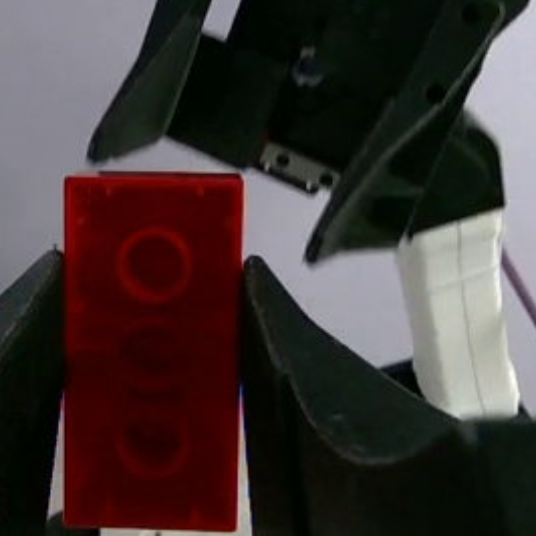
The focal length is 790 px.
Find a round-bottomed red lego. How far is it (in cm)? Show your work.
Position in the image: (154, 238)
Endpoints: (154, 174), (154, 528)
Apparent size = 528 - 174 = 354 px
Actual size ≈ 6.4 cm
Depth = focal length × actual size / apparent size = 790 × 6.4 / 354 = 14.3 cm
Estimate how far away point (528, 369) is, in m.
0.880
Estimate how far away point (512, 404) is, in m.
0.517
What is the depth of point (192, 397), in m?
0.142
